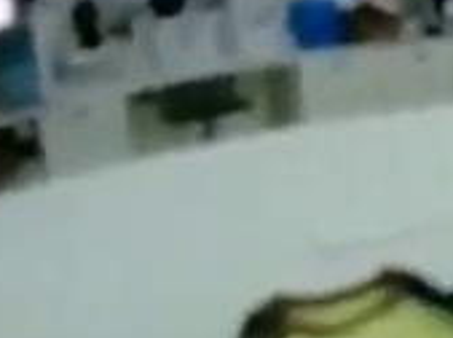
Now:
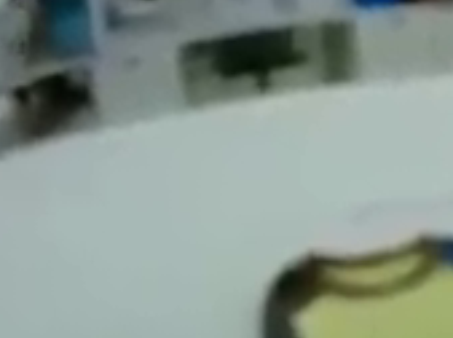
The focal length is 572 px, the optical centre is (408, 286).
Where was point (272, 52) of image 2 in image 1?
[216, 98]
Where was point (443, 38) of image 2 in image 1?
[385, 77]
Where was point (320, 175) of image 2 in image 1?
[278, 218]
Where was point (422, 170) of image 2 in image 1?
[378, 208]
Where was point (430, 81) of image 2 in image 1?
[377, 121]
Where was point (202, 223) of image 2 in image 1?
[165, 271]
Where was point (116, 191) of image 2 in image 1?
[76, 242]
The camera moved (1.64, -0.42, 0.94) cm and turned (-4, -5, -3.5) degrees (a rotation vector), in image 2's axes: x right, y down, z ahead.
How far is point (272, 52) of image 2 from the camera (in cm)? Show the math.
Same point in image 1: (216, 98)
Lens distortion: too large to triangulate
Depth ≈ 317.1 cm
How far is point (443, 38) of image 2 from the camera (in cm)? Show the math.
Same point in image 1: (385, 77)
Lens distortion: too large to triangulate
Depth ≈ 243.5 cm
